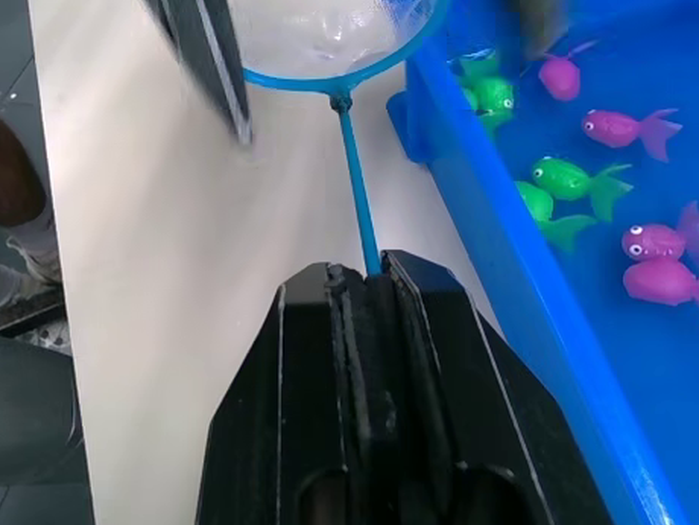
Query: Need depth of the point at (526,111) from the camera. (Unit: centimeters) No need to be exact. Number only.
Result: 27
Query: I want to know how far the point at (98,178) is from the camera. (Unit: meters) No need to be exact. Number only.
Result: 0.31
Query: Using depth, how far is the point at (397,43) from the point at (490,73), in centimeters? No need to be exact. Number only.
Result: 10
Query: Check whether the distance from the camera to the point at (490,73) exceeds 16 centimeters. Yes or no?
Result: yes
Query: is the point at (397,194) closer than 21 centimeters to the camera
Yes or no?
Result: no
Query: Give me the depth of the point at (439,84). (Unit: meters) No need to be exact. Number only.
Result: 0.20
